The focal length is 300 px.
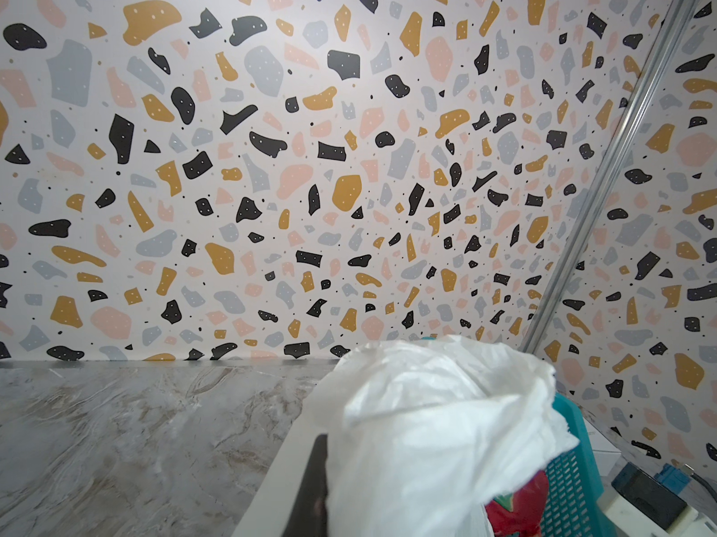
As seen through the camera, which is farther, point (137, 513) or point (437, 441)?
point (137, 513)

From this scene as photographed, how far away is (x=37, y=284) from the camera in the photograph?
425mm

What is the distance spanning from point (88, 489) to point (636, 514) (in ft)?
1.72

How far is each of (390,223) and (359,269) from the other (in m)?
0.11

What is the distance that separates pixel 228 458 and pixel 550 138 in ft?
2.73

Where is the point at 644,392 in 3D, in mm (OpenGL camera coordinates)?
(608, -250, -681)

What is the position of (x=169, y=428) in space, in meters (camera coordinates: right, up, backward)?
(-0.266, -0.211, -0.396)

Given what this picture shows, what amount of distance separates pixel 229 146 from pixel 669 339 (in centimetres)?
91.4

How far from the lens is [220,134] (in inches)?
18.11

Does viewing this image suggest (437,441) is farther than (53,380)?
No

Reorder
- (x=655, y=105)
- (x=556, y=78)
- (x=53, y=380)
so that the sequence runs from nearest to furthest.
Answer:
(x=53, y=380)
(x=556, y=78)
(x=655, y=105)

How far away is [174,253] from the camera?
487 mm

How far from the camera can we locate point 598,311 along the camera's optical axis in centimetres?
77.4

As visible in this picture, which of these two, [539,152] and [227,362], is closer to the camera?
[227,362]

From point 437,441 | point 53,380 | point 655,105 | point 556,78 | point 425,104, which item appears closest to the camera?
point 437,441

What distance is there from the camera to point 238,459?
15.12 inches

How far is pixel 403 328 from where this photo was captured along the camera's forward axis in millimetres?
729

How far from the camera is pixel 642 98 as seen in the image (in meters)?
0.72

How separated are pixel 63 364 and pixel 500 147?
2.914ft

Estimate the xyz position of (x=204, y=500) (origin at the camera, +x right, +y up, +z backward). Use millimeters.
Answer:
(-180, -253, -328)

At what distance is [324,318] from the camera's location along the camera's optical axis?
641mm

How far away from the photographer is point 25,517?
267 mm

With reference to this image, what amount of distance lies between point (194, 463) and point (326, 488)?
411 mm
